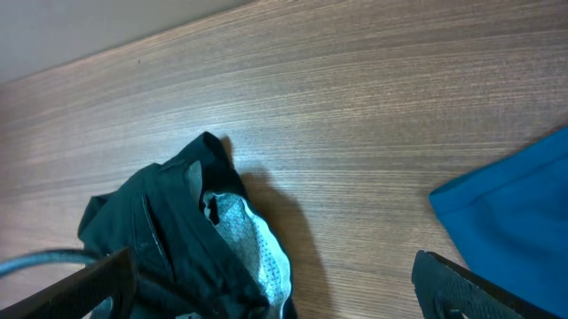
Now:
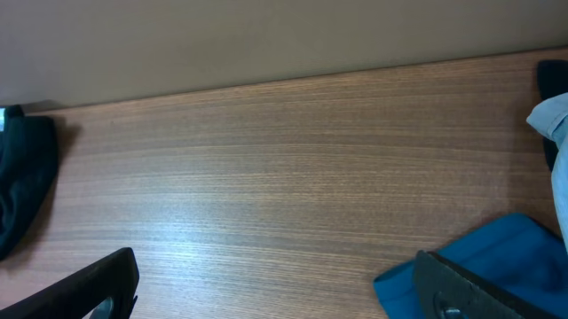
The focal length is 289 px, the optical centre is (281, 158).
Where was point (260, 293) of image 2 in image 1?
[305, 215]
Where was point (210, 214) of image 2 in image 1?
[247, 142]
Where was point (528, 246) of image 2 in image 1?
out of view
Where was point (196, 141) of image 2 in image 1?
[224, 67]
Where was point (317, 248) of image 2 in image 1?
[363, 166]
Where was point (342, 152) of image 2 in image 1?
[387, 57]
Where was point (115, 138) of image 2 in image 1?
[144, 77]
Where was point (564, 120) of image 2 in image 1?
out of view
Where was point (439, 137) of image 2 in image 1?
[516, 20]
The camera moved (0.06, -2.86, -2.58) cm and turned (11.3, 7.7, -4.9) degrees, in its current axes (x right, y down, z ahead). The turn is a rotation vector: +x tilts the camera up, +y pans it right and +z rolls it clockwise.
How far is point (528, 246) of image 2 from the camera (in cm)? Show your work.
In image 1: out of view, so can't triangulate
Depth ~ 24.8 cm
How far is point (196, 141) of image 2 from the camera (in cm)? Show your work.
In image 1: (224, 67)
Lens distortion: small
With the camera's turn undone = (224, 67) rotated by (-11.3, -7.7, 4.9) degrees = (191, 119)
Disparity in y = 119 - 141 = -22 px
Pixels from centre = 119 - 158 = -39 px
Depth = (focal length * move down - pixels from centre * move ahead) / disparity = (289 * (-2.86) - (-39) * (-2.58)) / (-22) = (-826.54 - 100.62) / (-22) = -927.16 / (-22) = 42.1 cm
